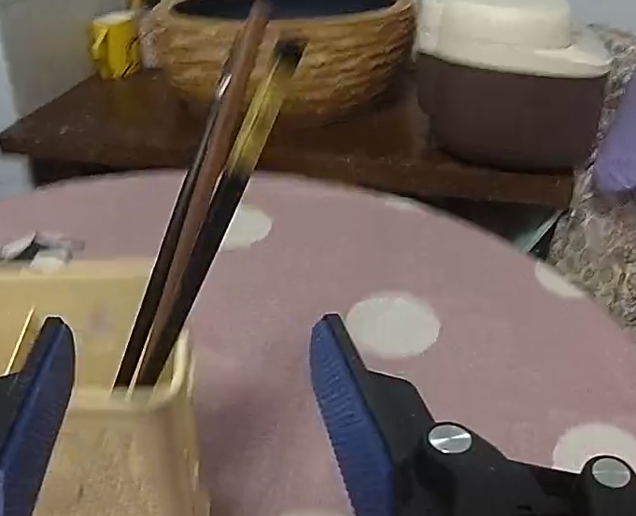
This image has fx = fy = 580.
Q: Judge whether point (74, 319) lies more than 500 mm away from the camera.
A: No.
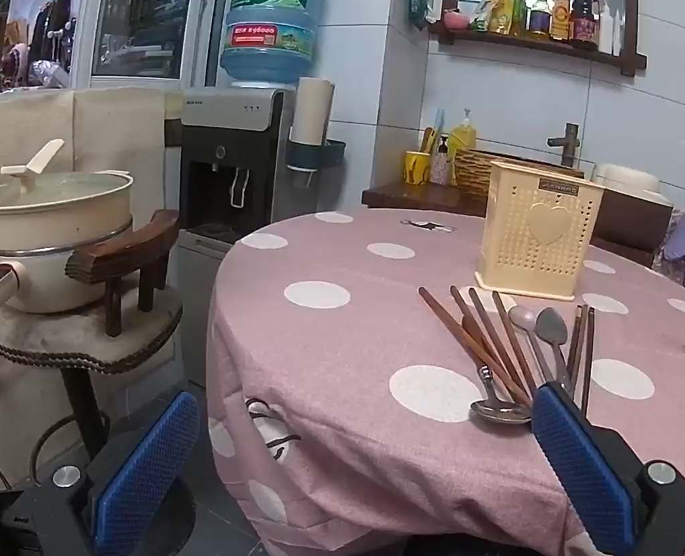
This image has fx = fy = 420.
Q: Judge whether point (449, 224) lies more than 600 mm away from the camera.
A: Yes.
